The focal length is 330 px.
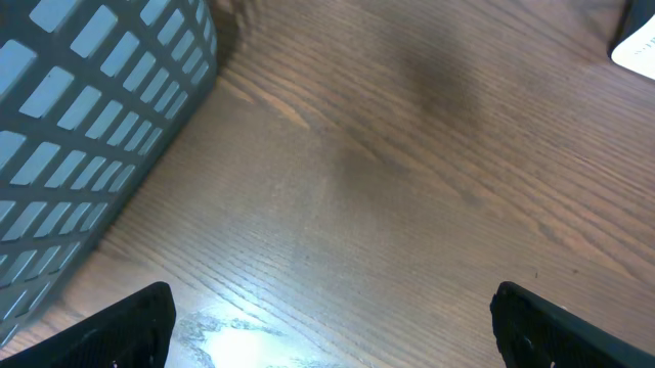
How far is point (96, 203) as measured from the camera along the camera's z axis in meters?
0.25

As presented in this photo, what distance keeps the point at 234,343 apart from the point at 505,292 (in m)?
0.28

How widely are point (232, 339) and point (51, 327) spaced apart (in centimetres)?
16.5

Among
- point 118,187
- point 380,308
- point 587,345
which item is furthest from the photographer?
point 380,308

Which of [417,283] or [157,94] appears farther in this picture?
[417,283]

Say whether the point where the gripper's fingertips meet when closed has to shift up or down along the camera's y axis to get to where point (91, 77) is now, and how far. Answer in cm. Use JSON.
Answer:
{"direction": "up", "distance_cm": 9.0}

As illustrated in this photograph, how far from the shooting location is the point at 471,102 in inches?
13.23

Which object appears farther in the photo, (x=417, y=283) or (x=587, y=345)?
(x=417, y=283)

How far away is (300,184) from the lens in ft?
1.05

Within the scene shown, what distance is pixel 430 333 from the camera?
305mm

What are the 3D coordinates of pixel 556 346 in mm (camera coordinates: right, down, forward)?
(46, 33, 67)

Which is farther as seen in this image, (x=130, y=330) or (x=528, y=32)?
(x=528, y=32)

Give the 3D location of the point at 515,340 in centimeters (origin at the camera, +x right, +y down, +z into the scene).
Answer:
(4.6, 3.9, 8.2)

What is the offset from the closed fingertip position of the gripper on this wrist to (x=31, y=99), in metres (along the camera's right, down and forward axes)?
(-0.134, -0.072, 0.054)

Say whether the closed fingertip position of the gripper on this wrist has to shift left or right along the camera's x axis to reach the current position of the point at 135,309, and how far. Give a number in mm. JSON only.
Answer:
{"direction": "left", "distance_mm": 46}

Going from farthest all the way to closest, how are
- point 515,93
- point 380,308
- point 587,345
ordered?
point 515,93, point 380,308, point 587,345

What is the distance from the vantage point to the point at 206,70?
0.945 feet

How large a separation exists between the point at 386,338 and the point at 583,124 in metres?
0.29

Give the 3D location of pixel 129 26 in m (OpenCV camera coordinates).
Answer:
(-0.108, -0.085, 0.176)

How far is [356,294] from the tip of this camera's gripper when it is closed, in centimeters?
22.6

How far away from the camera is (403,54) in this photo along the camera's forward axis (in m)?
0.34

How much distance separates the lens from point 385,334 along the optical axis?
30.4 cm

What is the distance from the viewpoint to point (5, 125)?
145 mm

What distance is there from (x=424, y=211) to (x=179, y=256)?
235 mm

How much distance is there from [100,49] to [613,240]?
1.442ft

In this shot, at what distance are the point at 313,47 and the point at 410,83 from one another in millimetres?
106

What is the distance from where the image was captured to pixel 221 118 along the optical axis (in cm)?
32.9
